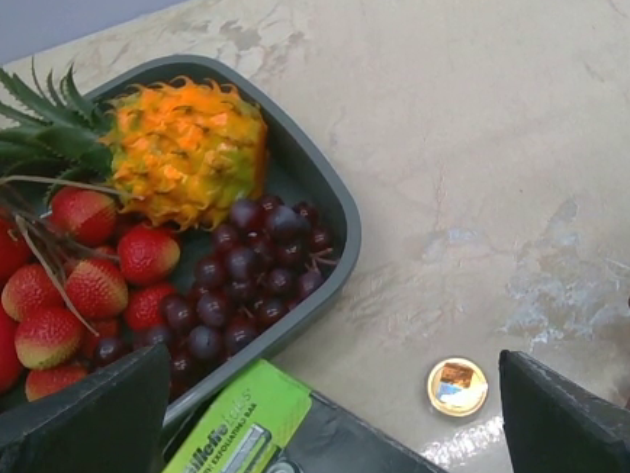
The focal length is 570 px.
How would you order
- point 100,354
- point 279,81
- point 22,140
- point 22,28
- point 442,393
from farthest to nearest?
point 22,28 → point 279,81 → point 22,140 → point 100,354 → point 442,393

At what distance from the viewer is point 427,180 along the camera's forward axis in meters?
0.430

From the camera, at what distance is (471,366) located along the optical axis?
0.341 m

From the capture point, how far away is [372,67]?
0.499m

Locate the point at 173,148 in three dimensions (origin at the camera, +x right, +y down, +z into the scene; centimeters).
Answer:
(-8.7, -5.4, 36.2)

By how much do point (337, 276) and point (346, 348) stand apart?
0.067 metres

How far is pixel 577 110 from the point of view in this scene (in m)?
0.439

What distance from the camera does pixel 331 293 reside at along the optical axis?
326mm

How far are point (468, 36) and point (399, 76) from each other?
0.243ft

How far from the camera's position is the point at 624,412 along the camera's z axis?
93mm

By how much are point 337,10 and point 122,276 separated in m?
0.329

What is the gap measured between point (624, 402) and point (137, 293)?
0.314 m

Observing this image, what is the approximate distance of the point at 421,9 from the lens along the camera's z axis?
20.74 inches

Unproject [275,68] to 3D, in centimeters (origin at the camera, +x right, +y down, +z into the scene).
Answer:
(-3.4, -14.9, 51.7)

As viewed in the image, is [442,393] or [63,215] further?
[63,215]

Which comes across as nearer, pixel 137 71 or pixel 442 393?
pixel 442 393

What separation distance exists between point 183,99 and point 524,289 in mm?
256

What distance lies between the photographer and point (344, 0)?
550 mm

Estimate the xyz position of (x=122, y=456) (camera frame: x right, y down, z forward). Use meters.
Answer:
(-0.040, 0.046, 0.118)

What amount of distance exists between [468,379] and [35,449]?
0.954 feet

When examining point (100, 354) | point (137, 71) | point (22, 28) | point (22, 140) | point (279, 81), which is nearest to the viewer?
point (100, 354)

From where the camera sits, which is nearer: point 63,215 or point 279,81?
point 63,215

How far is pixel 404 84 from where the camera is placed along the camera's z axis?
483mm
